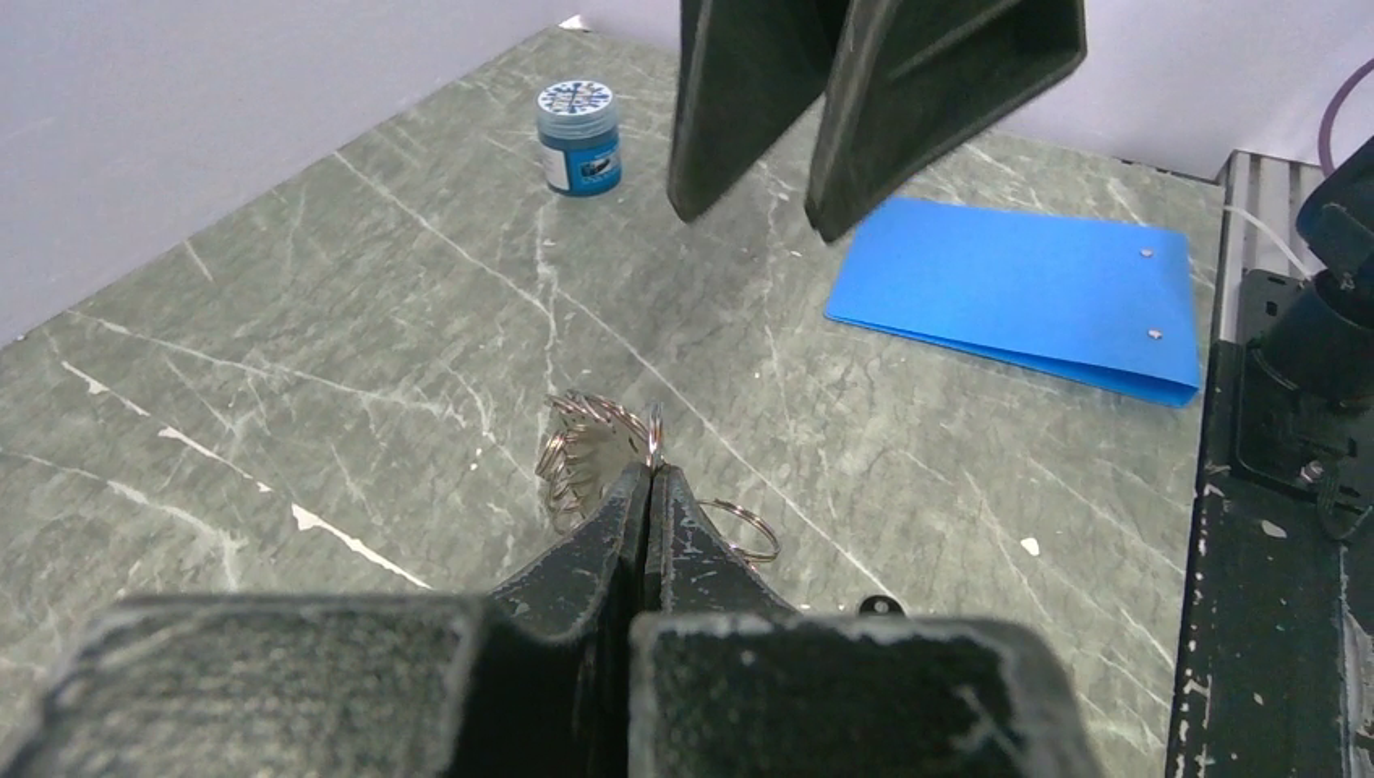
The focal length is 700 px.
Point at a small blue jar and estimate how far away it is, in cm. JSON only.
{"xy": [579, 112], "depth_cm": 53.1}
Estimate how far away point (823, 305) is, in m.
0.49
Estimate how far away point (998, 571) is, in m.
0.35
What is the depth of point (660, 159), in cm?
61.7
